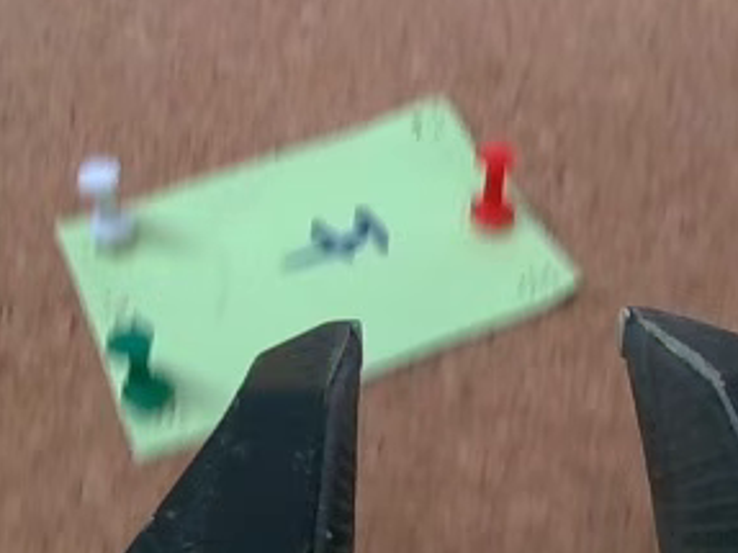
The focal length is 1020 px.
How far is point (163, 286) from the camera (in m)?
0.168
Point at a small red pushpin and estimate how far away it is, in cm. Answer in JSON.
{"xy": [492, 212], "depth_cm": 17.6}
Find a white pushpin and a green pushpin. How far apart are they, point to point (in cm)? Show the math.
White pushpin: at (96, 178), depth ≈ 16.5 cm
Green pushpin: at (147, 392), depth ≈ 15.3 cm
Gap across the image ≈ 3.5 cm
Depth gap = 16.5 - 15.3 = 1.2 cm
Total distance = √(gap across the image² + depth gap²) = √(3.5² + 1.2²) = 3.7 cm
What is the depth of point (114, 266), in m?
0.170
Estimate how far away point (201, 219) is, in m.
0.178
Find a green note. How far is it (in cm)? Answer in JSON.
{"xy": [230, 271], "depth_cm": 17.1}
